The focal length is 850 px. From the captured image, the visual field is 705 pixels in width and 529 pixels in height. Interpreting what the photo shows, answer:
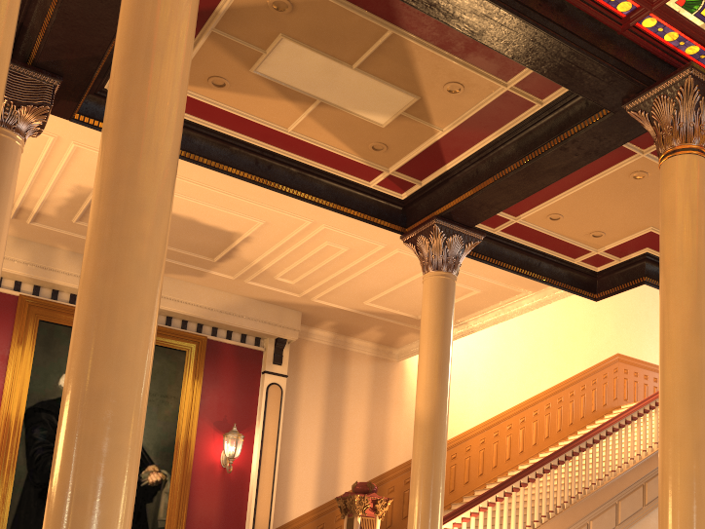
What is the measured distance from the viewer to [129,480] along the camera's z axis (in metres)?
3.62

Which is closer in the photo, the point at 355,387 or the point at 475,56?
the point at 475,56

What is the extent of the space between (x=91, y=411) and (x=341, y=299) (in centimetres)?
906

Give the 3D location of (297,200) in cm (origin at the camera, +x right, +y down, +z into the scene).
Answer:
(-61, -68, 986)

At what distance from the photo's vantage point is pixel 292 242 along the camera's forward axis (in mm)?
10910

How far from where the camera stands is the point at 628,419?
461 inches

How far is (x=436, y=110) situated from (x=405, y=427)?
25.3 feet

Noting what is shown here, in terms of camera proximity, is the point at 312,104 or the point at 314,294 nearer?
the point at 312,104

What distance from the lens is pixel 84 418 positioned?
11.8 feet

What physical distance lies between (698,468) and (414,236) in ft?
14.7

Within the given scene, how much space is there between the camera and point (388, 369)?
14.5m

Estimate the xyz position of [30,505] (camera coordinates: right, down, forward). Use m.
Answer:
(-4.07, 3.05, 10.84)

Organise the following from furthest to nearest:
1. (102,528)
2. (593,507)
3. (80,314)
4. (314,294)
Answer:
1. (314,294)
2. (593,507)
3. (80,314)
4. (102,528)

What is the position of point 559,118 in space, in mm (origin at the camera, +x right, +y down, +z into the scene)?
(1762, -1239, 7542)

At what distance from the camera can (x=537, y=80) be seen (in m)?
7.27

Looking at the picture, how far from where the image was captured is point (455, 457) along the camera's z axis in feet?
48.1

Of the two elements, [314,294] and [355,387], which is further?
[355,387]

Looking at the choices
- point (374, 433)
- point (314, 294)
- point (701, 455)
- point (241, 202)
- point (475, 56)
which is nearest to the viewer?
point (701, 455)

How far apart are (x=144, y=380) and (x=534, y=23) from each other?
3868 millimetres

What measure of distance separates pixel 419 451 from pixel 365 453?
564 cm

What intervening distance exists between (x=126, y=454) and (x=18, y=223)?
819cm

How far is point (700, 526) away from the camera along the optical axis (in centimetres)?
532

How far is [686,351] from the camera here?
19.0 ft
